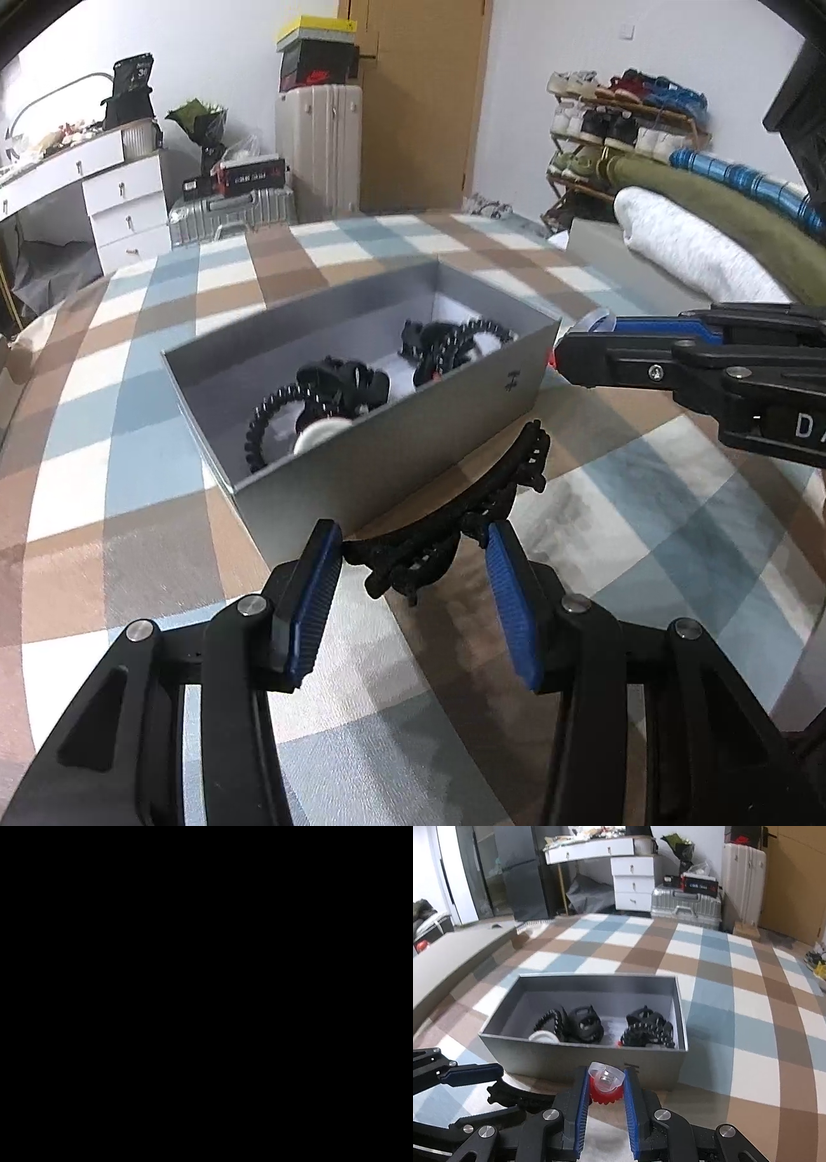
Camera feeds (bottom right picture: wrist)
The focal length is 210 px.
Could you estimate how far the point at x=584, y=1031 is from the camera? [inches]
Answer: About 8.6in.
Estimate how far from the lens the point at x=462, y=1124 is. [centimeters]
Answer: About 9.1cm.
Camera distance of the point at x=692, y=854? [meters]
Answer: About 1.485m.
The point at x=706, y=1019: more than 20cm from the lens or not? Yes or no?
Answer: Yes.
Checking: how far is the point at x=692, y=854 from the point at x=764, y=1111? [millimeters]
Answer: About 1941mm.
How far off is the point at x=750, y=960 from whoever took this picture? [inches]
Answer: About 15.0in.
